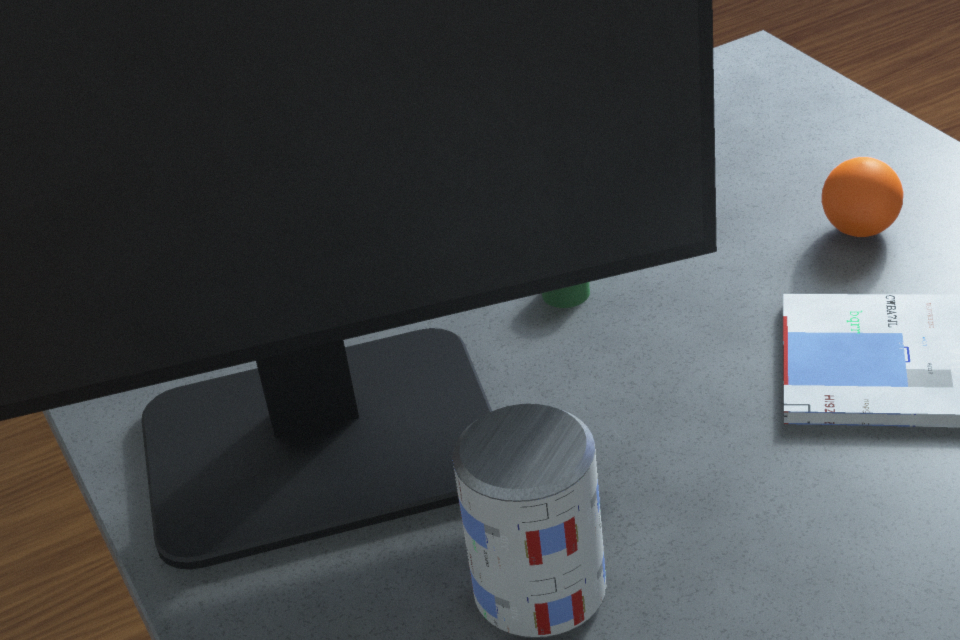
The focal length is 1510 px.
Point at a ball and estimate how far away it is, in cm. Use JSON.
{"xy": [862, 197], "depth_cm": 105.0}
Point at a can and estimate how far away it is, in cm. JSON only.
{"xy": [531, 519], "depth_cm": 76.1}
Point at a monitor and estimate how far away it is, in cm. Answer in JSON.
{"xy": [323, 225], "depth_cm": 87.0}
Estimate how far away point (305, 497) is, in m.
0.915
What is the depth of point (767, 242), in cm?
109.4
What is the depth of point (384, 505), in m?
0.901
